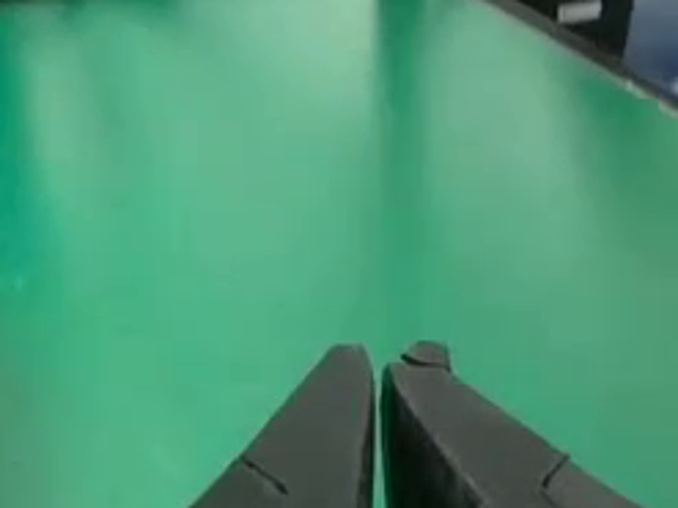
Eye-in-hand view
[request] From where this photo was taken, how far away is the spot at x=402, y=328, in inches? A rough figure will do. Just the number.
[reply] 12
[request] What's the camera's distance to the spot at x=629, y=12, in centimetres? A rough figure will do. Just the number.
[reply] 83
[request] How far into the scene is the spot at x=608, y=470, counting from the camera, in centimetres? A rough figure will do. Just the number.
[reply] 26
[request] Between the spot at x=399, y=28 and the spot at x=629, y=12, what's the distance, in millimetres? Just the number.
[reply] 345
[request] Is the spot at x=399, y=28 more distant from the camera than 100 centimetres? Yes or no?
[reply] no
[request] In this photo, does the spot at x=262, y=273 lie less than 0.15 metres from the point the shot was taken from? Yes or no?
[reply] no
